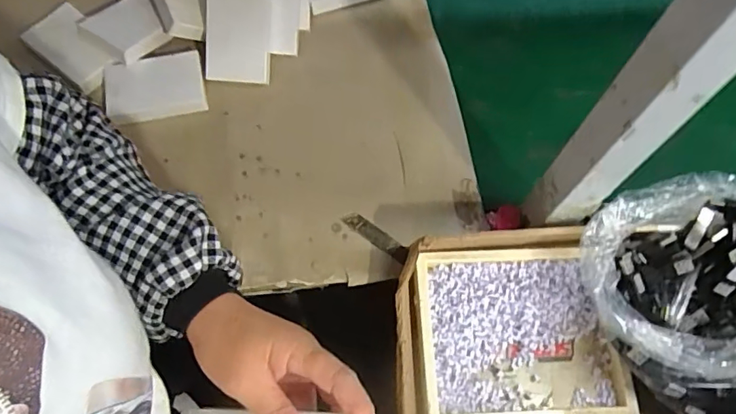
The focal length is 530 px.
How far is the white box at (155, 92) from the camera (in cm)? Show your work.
Endpoints: (103, 97), (204, 80)
Real span ≈ 12.1 cm
Span in pixels = √((204 − 103)² + (97 − 80)²) = 102 px
Distance = focal length × real span ÷ span in pixels = 530 × 12.1 ÷ 102 = 62.9 cm
